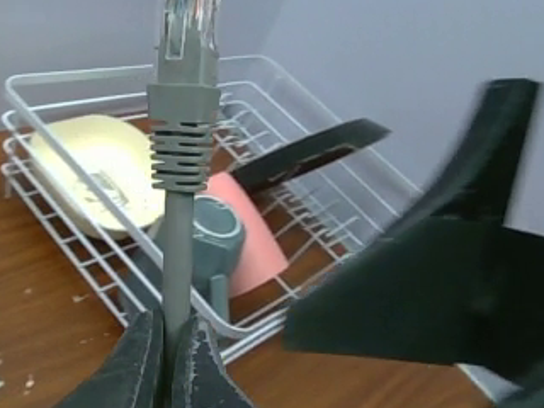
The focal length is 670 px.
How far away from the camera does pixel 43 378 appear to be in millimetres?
497

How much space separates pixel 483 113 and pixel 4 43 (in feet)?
1.678

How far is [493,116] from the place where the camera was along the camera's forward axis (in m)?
0.234

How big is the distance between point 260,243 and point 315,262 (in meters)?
0.176

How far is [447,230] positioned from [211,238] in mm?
302

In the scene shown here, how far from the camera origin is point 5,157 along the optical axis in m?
0.652

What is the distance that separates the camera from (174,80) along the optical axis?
13.2cm

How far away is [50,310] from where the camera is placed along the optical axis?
1.792 feet

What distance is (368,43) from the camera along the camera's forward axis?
81.9 cm

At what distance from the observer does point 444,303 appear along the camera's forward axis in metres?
0.227

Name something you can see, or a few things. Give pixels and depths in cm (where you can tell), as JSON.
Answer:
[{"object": "pale yellow plate", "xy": [89, 158]}, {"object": "dark utensil", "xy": [310, 150], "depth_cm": 63.4}]

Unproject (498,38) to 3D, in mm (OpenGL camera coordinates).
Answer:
(237, 174, -725)

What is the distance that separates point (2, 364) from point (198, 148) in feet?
1.401

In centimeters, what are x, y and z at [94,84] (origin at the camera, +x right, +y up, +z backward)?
(-19.0, 12.8, -69.7)

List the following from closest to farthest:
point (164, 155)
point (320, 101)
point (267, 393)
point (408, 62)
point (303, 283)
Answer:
1. point (164, 155)
2. point (267, 393)
3. point (303, 283)
4. point (408, 62)
5. point (320, 101)

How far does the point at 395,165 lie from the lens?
0.828 meters

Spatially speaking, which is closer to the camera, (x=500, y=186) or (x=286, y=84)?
(x=500, y=186)

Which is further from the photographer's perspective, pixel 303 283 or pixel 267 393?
pixel 303 283
